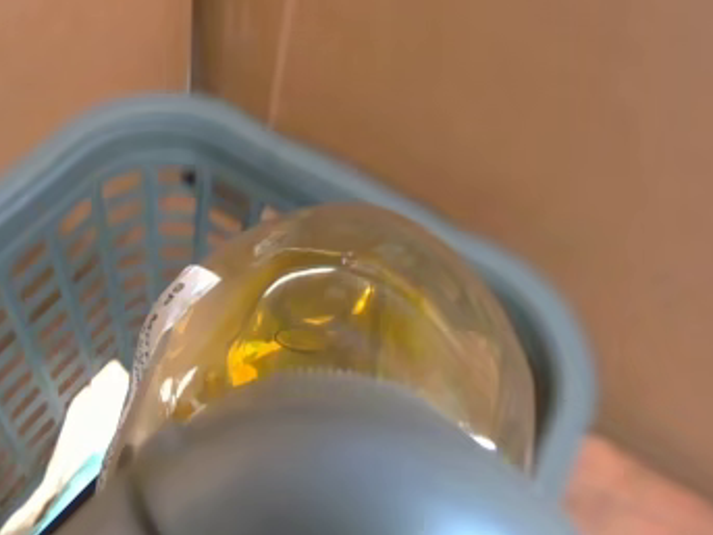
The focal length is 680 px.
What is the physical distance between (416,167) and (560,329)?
0.274m

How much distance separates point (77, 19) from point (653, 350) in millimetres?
518

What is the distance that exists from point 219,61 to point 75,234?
0.313m

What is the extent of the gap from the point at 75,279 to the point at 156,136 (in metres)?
0.103

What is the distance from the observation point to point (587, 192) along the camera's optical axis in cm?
50.8

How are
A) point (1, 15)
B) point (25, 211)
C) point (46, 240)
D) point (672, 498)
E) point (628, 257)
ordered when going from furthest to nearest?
1. point (672, 498)
2. point (628, 257)
3. point (1, 15)
4. point (46, 240)
5. point (25, 211)

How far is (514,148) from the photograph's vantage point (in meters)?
0.519

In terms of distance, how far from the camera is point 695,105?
0.434 metres

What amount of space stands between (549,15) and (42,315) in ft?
1.214

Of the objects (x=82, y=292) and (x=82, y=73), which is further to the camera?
(x=82, y=73)

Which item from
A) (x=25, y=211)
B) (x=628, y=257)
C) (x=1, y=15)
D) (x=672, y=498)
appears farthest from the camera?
(x=672, y=498)

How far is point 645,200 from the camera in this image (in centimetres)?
48.8

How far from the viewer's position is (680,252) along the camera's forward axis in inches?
19.68

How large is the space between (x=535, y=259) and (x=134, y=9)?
0.391m

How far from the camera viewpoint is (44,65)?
1.534ft

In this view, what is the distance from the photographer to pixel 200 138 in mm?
384

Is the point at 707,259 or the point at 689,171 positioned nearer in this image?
the point at 689,171

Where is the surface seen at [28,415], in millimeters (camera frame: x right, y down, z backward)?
(-216, 97, -427)

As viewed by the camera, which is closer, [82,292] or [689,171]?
[82,292]

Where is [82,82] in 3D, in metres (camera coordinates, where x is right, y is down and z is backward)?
(-0.222, -0.149, -0.520)

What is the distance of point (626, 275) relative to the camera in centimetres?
53.8

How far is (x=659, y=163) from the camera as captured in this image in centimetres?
46.5

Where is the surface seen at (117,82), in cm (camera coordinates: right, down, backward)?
(-20.8, -16.1, -56.4)
